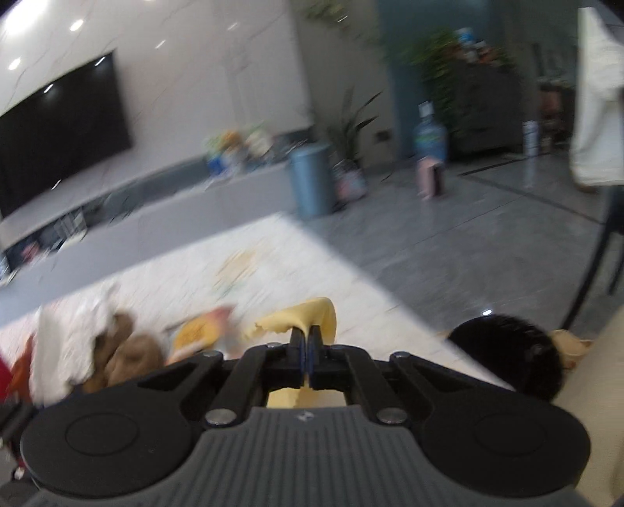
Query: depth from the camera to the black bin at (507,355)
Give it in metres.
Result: 0.409 metres
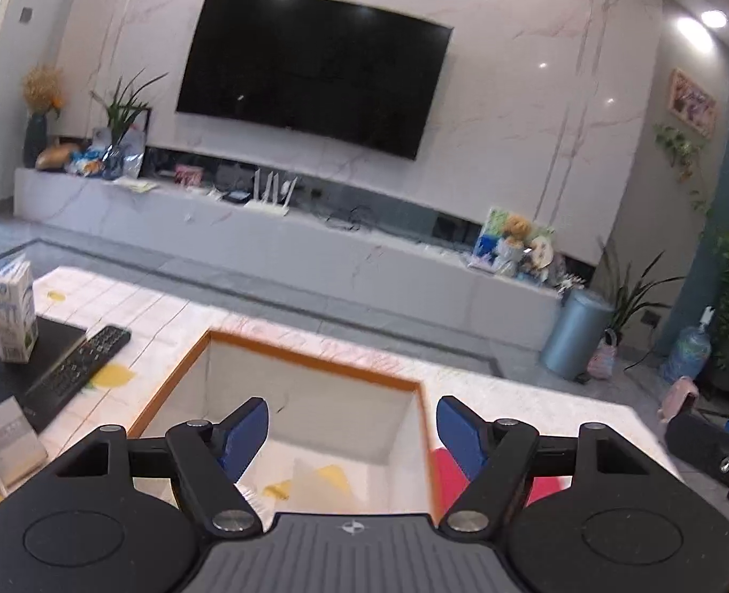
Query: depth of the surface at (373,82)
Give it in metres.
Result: 1.513 metres
